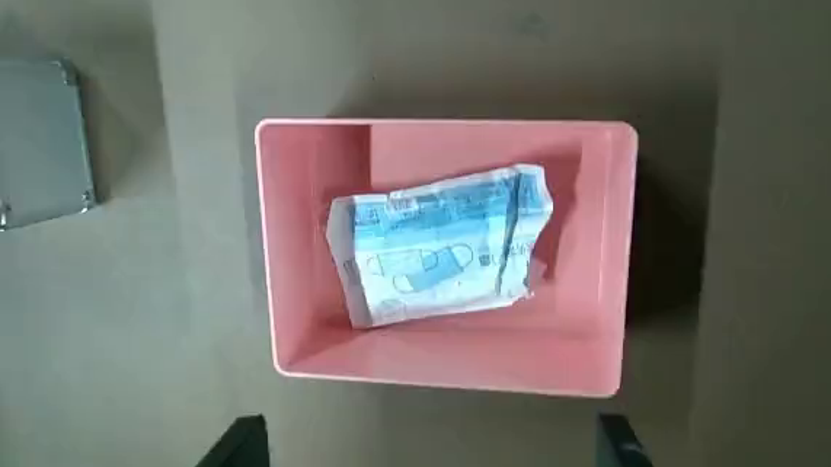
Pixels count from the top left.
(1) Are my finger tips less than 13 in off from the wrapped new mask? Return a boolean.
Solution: False
